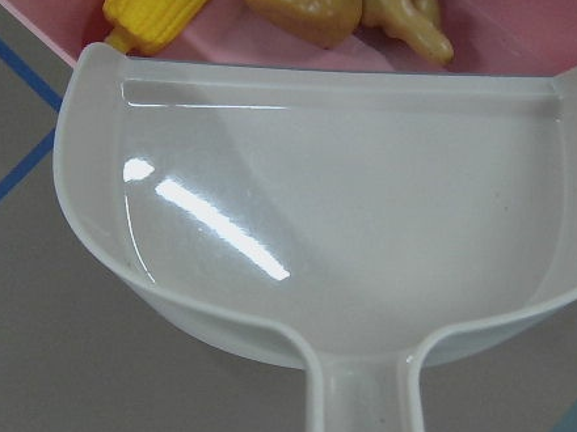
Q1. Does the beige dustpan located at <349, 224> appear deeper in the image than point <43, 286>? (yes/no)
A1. No

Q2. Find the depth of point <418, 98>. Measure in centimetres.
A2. 25

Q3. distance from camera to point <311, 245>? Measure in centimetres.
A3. 23

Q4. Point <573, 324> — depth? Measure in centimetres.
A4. 41

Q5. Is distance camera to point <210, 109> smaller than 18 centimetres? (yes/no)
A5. No

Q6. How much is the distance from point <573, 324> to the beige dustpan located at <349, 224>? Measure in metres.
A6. 0.26

